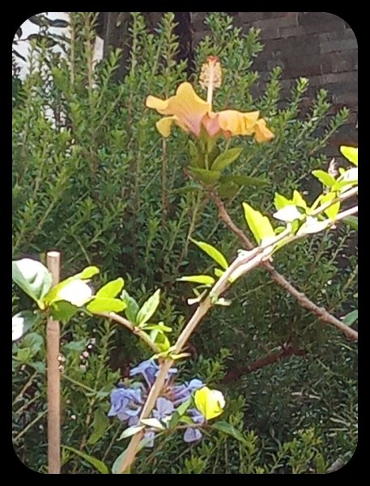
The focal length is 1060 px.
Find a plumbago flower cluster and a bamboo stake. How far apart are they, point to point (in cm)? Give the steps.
Plumbago flower cluster: pixel (165, 404), depth ≈ 104.1 cm
Bamboo stake: pixel (53, 377), depth ≈ 98.7 cm
Difference across the image ≈ 10.9 cm
Depth difference = 104.1 - 98.7 = 5.4 cm
Distance = √(difference across the image² + depth difference²) = √(10.9² + 5.4²) = 12.2 cm
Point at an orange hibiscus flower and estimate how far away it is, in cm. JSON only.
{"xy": [205, 117], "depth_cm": 97.6}
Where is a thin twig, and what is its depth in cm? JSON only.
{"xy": [281, 278], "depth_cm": 105.2}
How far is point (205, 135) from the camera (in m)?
0.98
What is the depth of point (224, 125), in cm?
97.8
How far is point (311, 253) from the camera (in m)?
1.47
